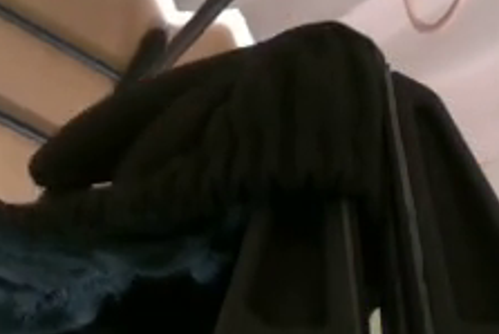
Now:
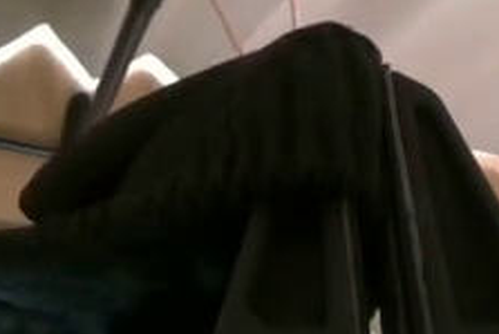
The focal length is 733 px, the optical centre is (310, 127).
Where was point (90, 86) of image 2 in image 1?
[176, 21]
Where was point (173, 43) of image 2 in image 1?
[262, 10]
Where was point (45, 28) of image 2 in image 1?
out of view
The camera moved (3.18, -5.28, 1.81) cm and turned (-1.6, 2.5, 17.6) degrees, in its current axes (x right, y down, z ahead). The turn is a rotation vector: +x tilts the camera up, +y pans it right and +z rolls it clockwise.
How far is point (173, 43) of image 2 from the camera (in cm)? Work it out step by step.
In image 1: (262, 10)
Lens distortion: small
With the camera's turn undone = (262, 10) rotated by (1.6, -2.5, -17.6) degrees = (193, 14)
Disparity in y = 14 − 43 = -29 px
Pixels from centre = 14 − 127 = -113 px
Depth = (focal length × move down − pixels from centre × move ahead) ÷ disparity = (733 × (-5.28) − (-113) × 1.81) ÷ (-29) = (-3870.24 − (-204.53)) ÷ (-29) = -3665.71 ÷ (-29) = 126.4 cm
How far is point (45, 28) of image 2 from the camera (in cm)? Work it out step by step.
In image 1: out of view, so can't triangulate
Depth by eye ≈ 127.6 cm
